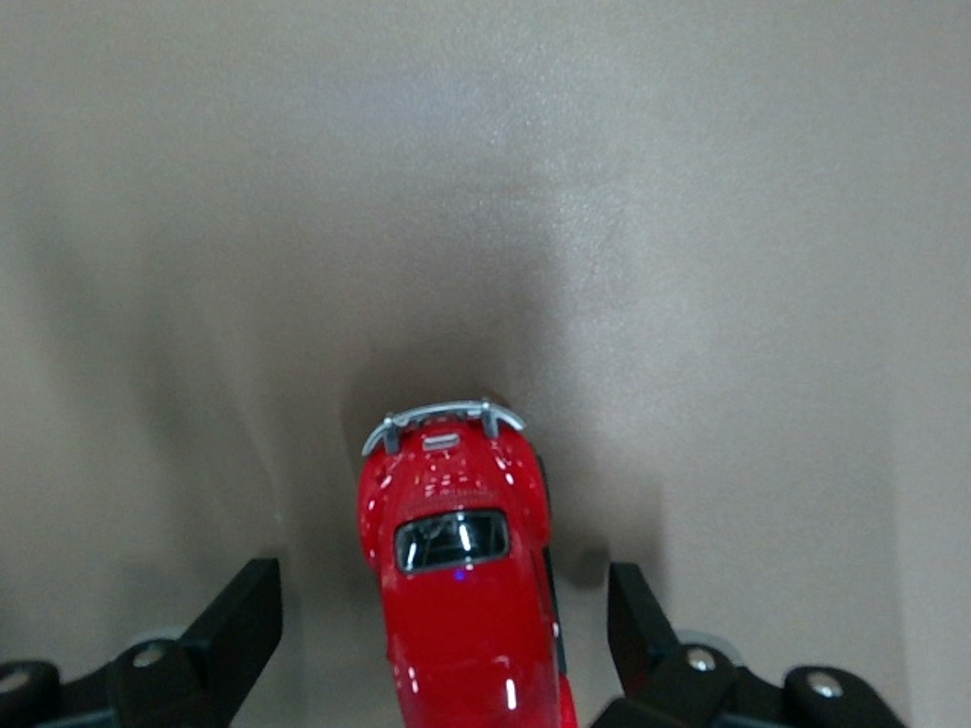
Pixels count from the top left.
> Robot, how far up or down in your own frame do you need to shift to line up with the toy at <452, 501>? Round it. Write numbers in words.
four centimetres up
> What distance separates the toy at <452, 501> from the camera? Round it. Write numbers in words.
twelve centimetres
